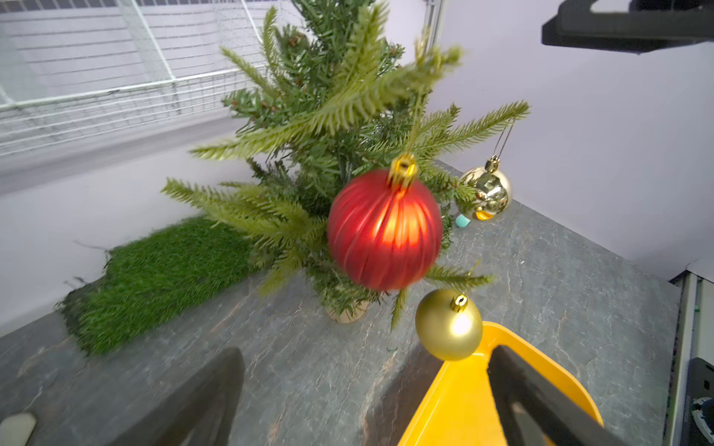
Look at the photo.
> Relative to the shiny gold ornament located at (492, 183), does the red ornament located at (385, 229) belong to the foreground or the background of the shot?
A. the foreground B. the background
A.
> If the shiny gold ornament located at (492, 183) were pushed to the left in the image, would it end up nearer the photo's centre?
A. yes B. no
A.
